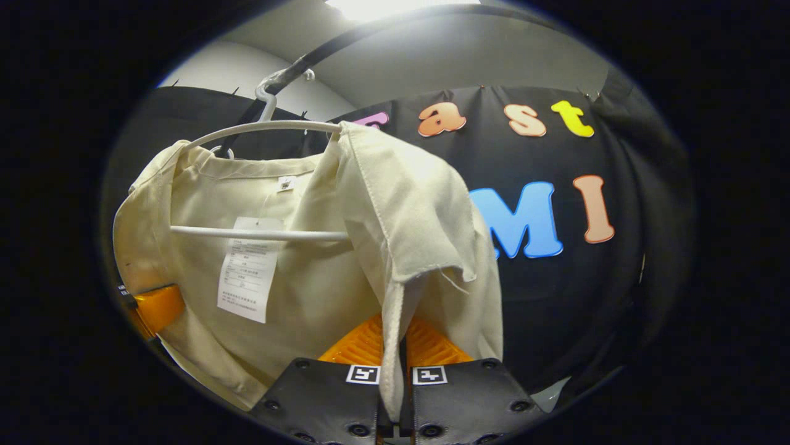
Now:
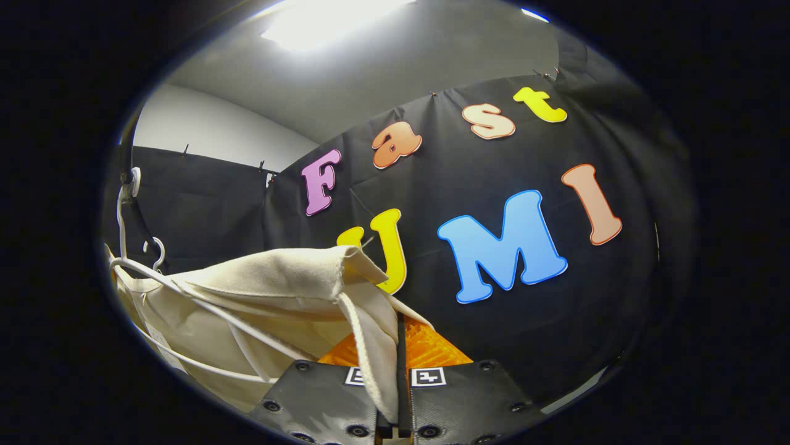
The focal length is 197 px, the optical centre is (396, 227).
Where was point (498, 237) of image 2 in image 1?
[513, 212]
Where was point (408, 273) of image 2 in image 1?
hidden
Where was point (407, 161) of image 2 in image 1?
[449, 135]
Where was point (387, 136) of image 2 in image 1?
[435, 111]
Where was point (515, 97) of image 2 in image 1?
[552, 107]
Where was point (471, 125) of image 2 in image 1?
[510, 120]
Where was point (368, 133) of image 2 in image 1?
[417, 105]
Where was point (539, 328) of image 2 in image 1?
[529, 298]
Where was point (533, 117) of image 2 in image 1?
[563, 127]
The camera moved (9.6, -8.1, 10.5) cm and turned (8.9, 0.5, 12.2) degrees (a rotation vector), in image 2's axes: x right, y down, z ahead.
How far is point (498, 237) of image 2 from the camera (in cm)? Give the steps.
Same point in image 1: (513, 212)
Lens distortion: too large to triangulate
Estimated depth ≈ 51.4 cm
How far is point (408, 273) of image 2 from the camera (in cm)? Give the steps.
Same point in image 1: hidden, so can't triangulate
Estimated depth ≈ 59.9 cm
